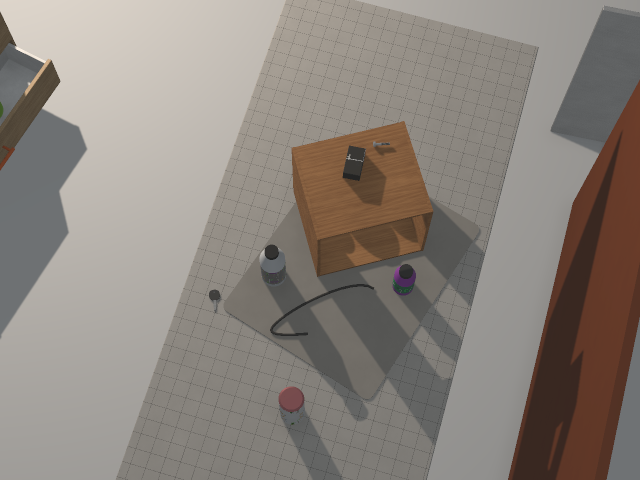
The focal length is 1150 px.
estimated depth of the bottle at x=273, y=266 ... 8.0 ft
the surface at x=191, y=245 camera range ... 11.4 ft
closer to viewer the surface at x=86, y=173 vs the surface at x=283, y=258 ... the surface at x=283, y=258
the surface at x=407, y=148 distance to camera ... 8.0 ft
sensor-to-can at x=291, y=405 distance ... 7.7 ft
